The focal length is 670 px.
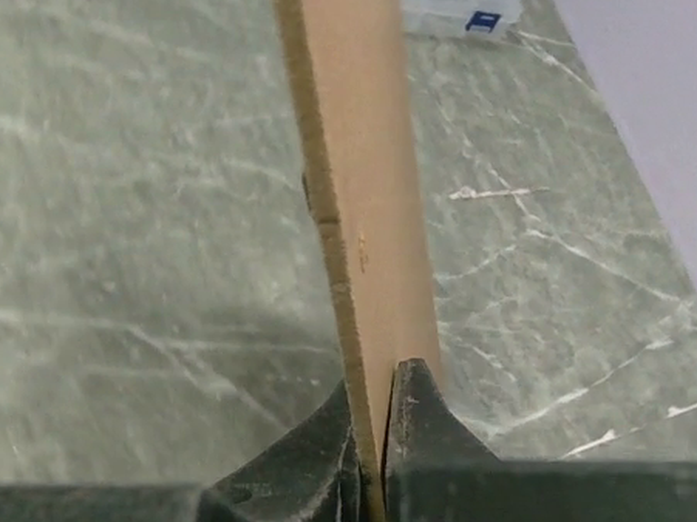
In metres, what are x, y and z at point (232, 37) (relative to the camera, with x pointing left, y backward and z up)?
(0.092, -0.564, 0.181)

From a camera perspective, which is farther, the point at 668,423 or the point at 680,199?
the point at 680,199

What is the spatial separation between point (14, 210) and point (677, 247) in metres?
0.55

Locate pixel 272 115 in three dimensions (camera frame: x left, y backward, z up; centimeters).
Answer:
(5.8, -54.2, 11.4)

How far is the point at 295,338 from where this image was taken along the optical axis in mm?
464

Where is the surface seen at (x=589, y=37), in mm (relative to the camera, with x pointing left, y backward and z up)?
(-255, -693, 236)

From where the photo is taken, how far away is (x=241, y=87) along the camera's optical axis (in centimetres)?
54.5

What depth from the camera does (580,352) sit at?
20.80 inches

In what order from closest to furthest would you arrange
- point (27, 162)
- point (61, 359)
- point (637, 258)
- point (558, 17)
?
1. point (61, 359)
2. point (27, 162)
3. point (637, 258)
4. point (558, 17)

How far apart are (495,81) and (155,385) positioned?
0.42m

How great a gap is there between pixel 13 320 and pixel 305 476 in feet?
1.27

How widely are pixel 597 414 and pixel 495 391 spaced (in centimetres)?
9.1

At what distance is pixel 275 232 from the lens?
19.54 inches

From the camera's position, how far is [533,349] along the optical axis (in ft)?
1.69

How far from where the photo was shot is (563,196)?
59.9 centimetres

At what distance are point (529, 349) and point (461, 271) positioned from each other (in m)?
0.08

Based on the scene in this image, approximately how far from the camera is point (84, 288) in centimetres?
43.9

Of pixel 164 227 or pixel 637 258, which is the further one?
pixel 637 258

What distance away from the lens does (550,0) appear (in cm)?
72.2

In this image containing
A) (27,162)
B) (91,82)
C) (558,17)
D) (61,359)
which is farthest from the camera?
(558,17)

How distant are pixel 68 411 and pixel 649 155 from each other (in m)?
0.55

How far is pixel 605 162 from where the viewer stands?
63.5 centimetres

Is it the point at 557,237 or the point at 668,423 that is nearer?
the point at 668,423
